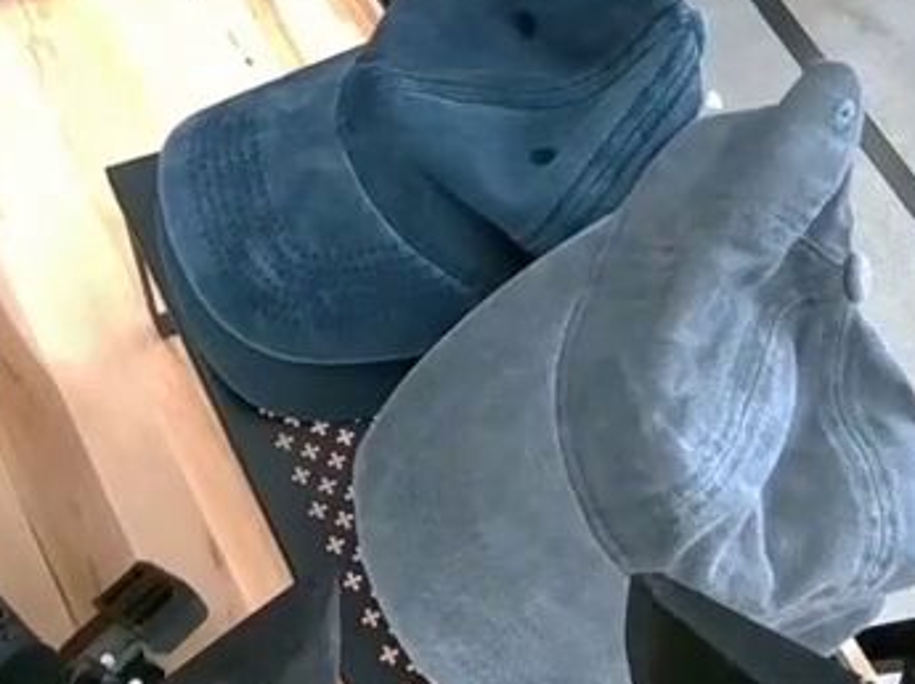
forward reach from the gripper tips to the grey cap near (x=690, y=459) (cm): 14.3
side shift to align with the grey cap near (x=690, y=459) (cm; count right as positive): 7.1
